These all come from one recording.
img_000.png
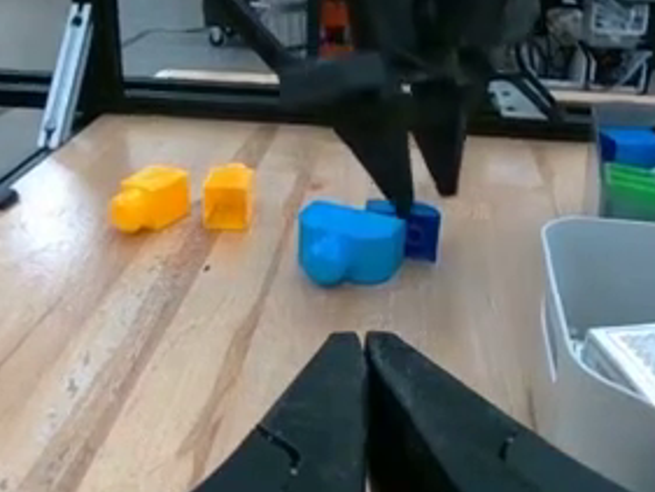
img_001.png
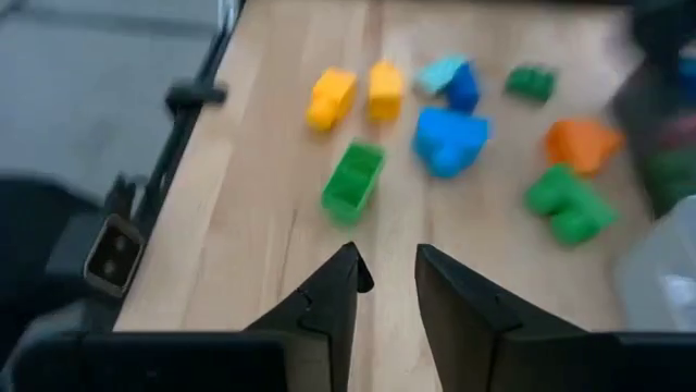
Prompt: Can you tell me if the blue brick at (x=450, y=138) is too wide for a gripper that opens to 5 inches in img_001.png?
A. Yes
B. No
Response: B

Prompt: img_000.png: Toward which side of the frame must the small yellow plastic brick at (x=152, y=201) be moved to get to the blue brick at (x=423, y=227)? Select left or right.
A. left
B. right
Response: B

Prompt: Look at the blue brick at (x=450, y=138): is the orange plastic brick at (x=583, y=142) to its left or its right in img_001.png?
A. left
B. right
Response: B

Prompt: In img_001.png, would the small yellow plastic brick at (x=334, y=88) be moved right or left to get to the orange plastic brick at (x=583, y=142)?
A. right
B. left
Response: A

